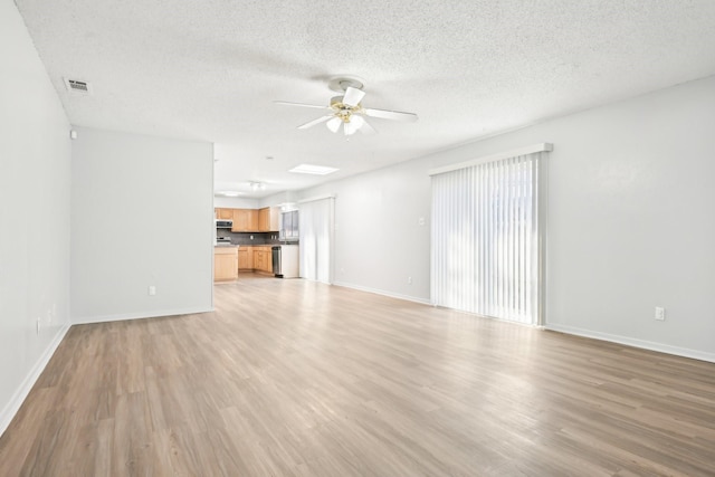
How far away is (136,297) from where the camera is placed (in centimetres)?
520

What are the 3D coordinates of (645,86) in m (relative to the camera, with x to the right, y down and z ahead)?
(2.78, -1.47, 3.62)

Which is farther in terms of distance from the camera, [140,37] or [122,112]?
[122,112]

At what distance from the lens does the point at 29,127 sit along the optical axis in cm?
277

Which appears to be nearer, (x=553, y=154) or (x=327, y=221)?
(x=553, y=154)

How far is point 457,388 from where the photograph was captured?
8.97ft

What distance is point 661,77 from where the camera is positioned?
3.41 meters

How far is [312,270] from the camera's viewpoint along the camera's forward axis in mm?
10234

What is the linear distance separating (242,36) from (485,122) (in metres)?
3.15

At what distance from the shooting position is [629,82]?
3510 millimetres

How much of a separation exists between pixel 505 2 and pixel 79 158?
522 cm

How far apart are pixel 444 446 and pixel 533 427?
60 cm

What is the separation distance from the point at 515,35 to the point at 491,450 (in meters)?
2.72

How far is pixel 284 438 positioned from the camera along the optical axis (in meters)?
2.03

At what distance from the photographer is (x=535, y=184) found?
15.4 feet

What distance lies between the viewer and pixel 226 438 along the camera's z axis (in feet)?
6.64

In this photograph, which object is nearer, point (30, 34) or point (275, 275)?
point (30, 34)

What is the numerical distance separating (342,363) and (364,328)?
132 centimetres

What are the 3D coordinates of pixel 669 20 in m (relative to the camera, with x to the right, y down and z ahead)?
(2.11, -1.47, 2.53)

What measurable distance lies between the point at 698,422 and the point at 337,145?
16.6 ft

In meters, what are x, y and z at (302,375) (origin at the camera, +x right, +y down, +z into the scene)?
(-0.44, 1.09, 2.98)

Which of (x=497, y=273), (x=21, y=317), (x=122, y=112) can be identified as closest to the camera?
(x=21, y=317)

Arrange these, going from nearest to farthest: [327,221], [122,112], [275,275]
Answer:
[122,112], [327,221], [275,275]
